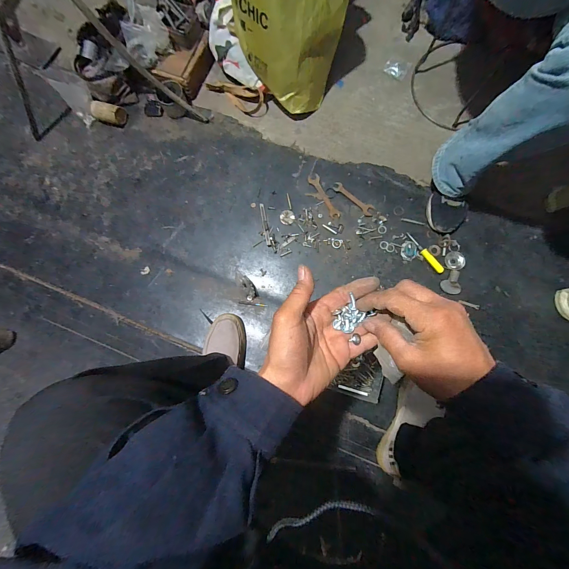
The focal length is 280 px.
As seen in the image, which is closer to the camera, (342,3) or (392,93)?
(342,3)

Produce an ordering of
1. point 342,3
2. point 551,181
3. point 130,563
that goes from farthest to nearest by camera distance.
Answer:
point 551,181 > point 342,3 > point 130,563

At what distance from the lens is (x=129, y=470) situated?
0.208 meters

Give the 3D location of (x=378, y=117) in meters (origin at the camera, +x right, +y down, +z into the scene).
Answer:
(0.255, -0.455, 0.759)

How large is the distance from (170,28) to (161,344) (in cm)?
77.0

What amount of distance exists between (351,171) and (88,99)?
708 mm

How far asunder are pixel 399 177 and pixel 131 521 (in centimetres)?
82.1

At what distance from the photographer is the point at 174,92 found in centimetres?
69.7

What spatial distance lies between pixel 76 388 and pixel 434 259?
0.719 metres

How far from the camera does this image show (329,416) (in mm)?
641

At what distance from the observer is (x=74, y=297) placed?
27.52 inches

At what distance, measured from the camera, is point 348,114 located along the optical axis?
0.759m

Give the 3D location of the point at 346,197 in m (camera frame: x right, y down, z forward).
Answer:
(0.160, -0.226, 0.723)

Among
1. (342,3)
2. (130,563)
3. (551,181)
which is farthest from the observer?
(551,181)

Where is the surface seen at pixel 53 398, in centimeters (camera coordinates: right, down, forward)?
(-21.5, 10.6, 25.9)

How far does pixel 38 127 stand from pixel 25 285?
43.8 centimetres

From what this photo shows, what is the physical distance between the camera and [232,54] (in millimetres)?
712

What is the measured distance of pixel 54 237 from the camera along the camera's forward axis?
716 millimetres

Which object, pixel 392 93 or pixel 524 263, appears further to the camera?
pixel 392 93

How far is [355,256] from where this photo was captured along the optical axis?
2.323 ft

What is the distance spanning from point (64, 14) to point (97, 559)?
4.123ft

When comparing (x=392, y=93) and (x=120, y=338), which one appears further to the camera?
(x=392, y=93)

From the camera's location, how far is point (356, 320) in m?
0.311
